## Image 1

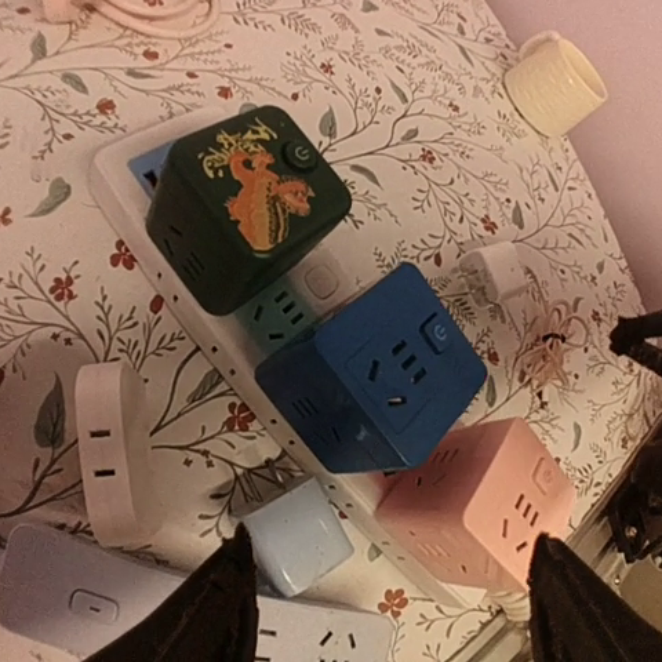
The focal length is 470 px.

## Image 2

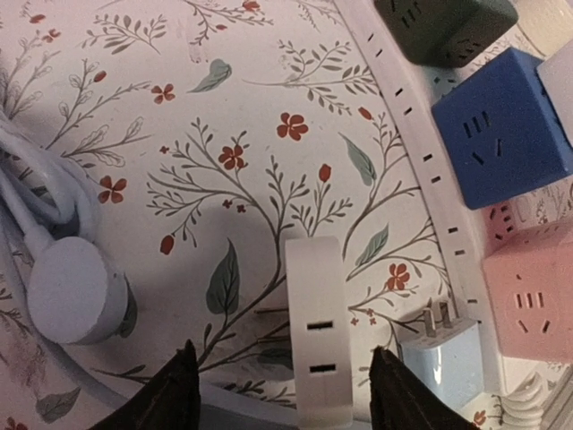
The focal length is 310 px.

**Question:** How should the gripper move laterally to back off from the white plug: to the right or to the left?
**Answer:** right

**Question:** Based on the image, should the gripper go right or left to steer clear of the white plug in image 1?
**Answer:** left

